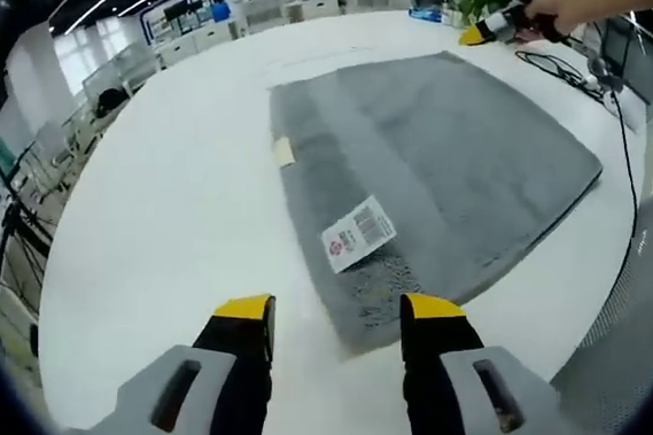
Find the green plant at pixel column 491, row 1 in the image. Is the small tag at pixel column 364, row 228 to the right or left of it? left
In camera depth, does carrying the green plant at pixel column 491, row 1 to the small tag at pixel column 364, row 228 take it farther from the lens or closer to the lens? closer
Going by the picture alone, is the small tag at pixel column 364, row 228 up or down from the green plant at pixel column 491, row 1? One word. down
